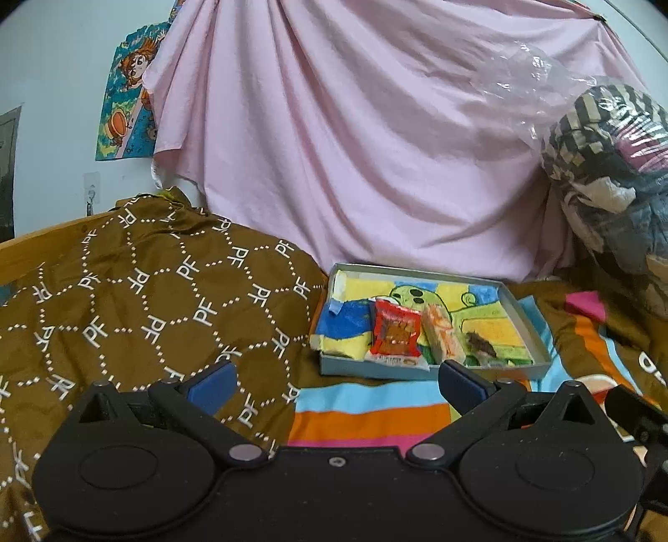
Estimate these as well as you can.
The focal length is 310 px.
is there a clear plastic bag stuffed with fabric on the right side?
Yes, at the upper right.
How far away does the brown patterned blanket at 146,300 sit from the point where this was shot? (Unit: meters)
I'd say 0.338 m.
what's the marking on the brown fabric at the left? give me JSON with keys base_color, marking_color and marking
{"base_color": "brown", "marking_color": "white", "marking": "repeated lettering and dotted lines"}
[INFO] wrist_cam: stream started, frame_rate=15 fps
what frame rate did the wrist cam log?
The wrist cam logged a frame rate of 15 fps.
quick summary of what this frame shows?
A black gripper with blue-tipped fingers faces a shallow tray of small packets on a patterned blanket, with a pink cloth hanging behind.
